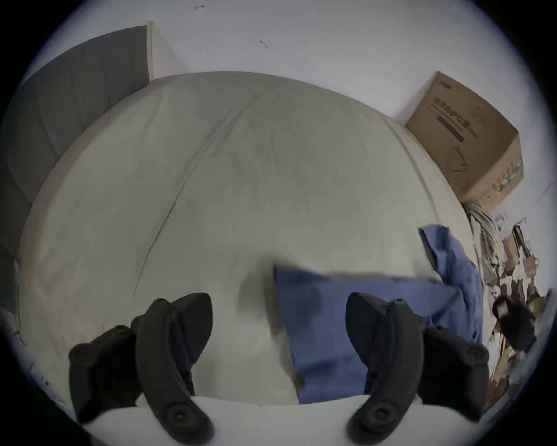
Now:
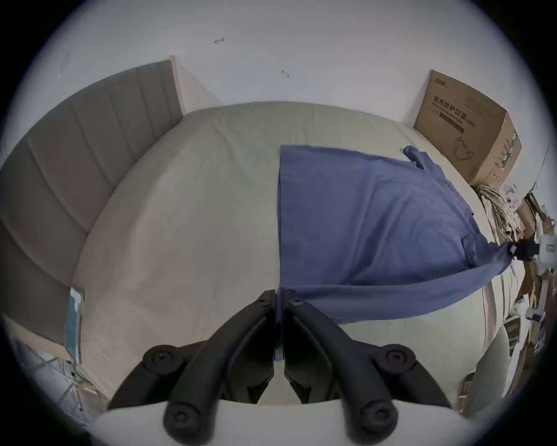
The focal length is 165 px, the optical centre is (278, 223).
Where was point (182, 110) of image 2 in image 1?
[149, 76]
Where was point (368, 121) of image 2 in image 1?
[351, 106]
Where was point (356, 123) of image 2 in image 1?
[334, 103]
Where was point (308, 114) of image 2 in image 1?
[275, 86]
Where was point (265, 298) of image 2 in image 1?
on the gripper
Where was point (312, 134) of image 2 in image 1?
[263, 103]
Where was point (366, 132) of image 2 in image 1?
[342, 113]
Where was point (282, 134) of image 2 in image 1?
[225, 101]
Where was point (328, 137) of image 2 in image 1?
[283, 108]
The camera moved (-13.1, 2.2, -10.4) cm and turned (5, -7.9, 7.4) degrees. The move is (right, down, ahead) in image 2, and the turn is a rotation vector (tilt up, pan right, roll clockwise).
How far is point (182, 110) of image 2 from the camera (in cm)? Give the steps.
In image 1: (149, 76)
Lens distortion: too large to triangulate
Depth ~ 67.5 cm
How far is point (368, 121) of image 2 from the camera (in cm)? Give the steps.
In image 1: (351, 106)
Lens distortion: too large to triangulate
Depth ~ 63.1 cm
